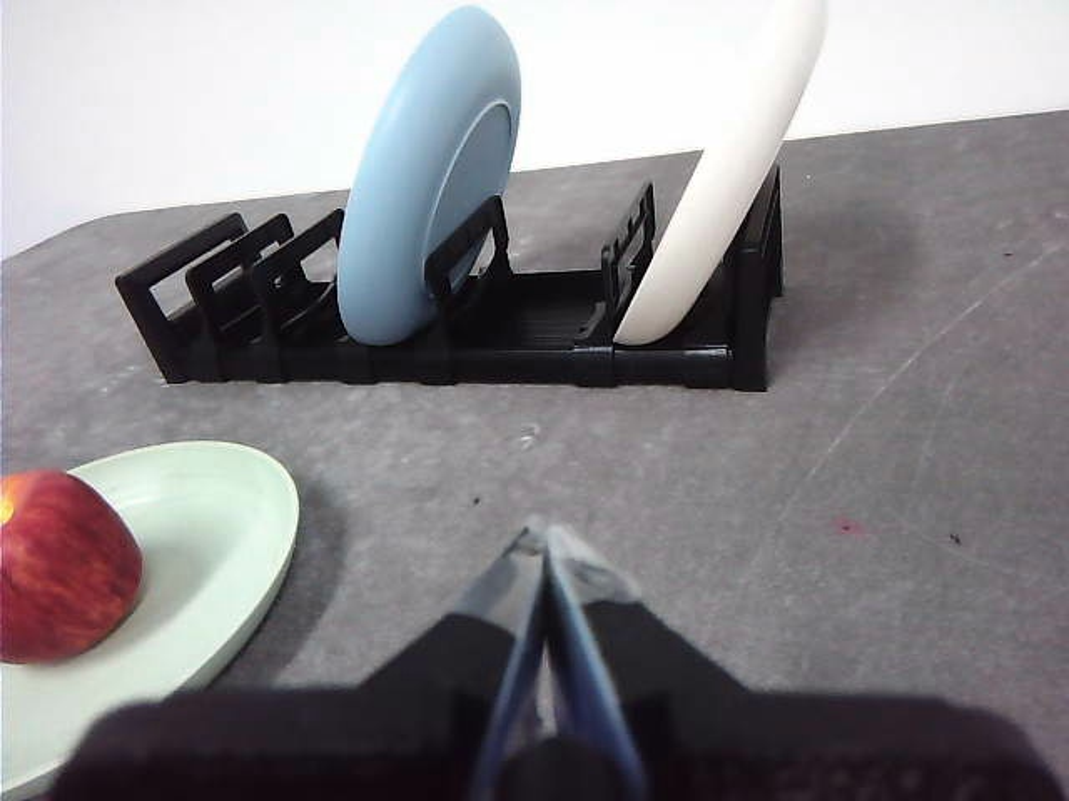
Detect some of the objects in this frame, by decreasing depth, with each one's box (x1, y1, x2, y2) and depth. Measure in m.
1. black dish rack: [115, 165, 783, 390]; 0.529 m
2. white plate: [2, 442, 299, 801]; 0.368 m
3. blue plate: [337, 7, 519, 345]; 0.363 m
4. white plate: [615, 0, 827, 345]; 0.292 m
5. red apple: [0, 471, 142, 662]; 0.284 m

